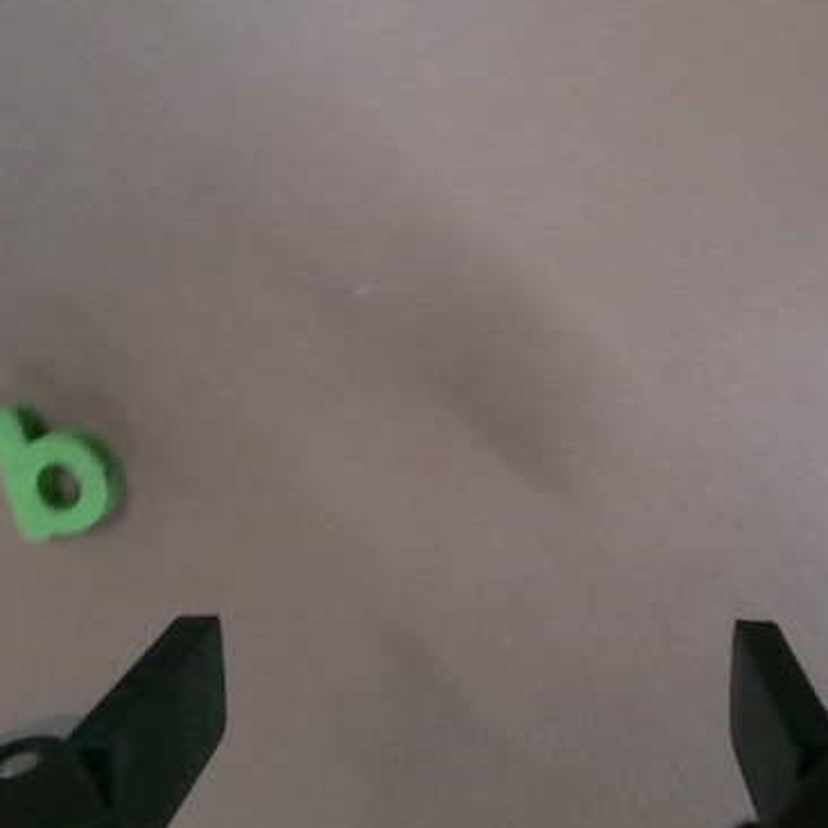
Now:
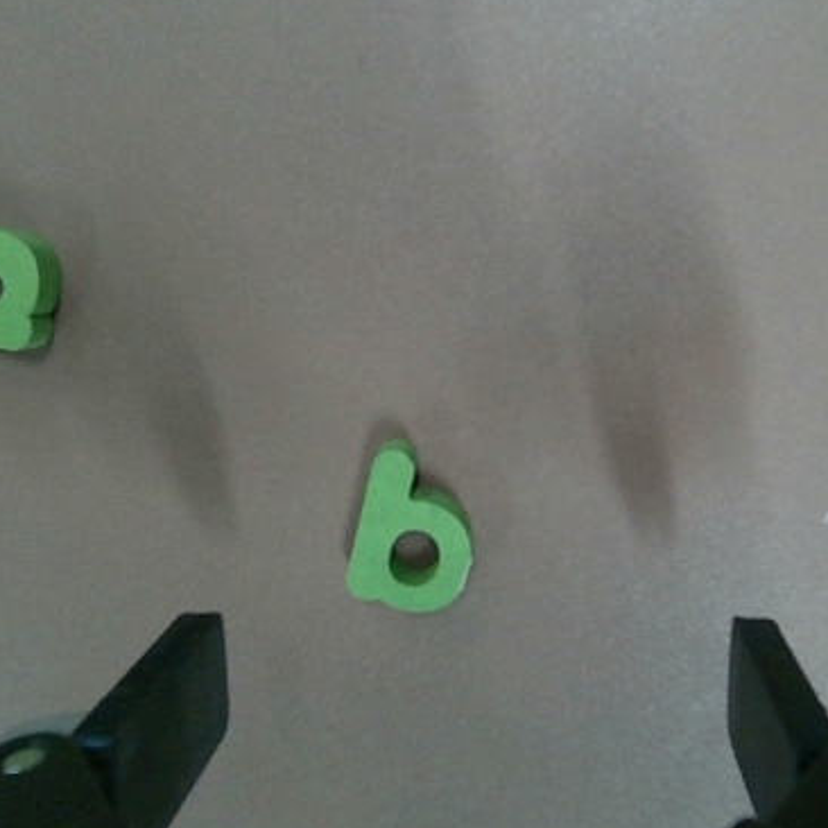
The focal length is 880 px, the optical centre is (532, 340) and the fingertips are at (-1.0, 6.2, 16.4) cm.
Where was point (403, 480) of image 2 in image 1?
[15, 432]
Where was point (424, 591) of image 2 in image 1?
[78, 509]
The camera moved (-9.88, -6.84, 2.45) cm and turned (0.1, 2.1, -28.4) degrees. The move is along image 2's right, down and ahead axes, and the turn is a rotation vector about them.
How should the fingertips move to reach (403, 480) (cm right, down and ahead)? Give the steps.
In image 1: (15, 432)
Lens distortion: small
With the camera's turn undone = (15, 432) rotated by (-0.1, -2.1, 28.4) degrees = (-10, 165)
Shift in x = -10 - 403 = -413 px
Pixels from centre = -10 - 532 = -542 px
Depth = (focal length * move right - pixels from centre * move ahead) / shift = (880 * (-9.88) - (-542) * 2.45) / (-413) = (-8694.4 - (-1327.9)) / (-413) = -7366.5 / (-413) = 17.8 cm
Right of the camera = (x - centre x) * depth / focal length = (403 - 532) * 17.8 / 880 = -2.6 cm
Down from the camera = (y - centre y) * depth / focal length = (480 - 340) * 17.8 / 880 = 2.8 cm
Offset = (right, down, depth) - fingertips = (-2.6, 2.8, 17.8) - (-1.0, 6.2, 16.4) = (-1.6, -3.4, 1.4) cm
Between the fingers? no
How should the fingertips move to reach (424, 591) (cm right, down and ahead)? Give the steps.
In image 1: (78, 509)
Lens distortion: small
With the camera's turn undone = (78, 509) rotated by (-0.1, -2.1, 28.4) degrees = (11, 265)
Shift in x = 11 - 424 = -413 px
Pixels from centre = 11 - 532 = -521 px
Depth = (focal length * move right - pixels from centre * move ahead) / shift = (880 * (-9.88) - (-521) * 2.45) / (-413) = (-8694.4 - (-1276.45)) / (-413) = -7417.95 / (-413) = 18.0 cm
Right of the camera = (x - centre x) * depth / focal length = (424 - 532) * 18.0 / 880 = -2.2 cm
Down from the camera = (y - centre y) * depth / focal length = (591 - 340) * 18.0 / 880 = 5.1 cm
Offset = (right, down, depth) - fingertips = (-2.2, 5.1, 18.0) - (-1.0, 6.2, 16.4) = (-1.2, -1.1, 1.6) cm
Between the fingers? no
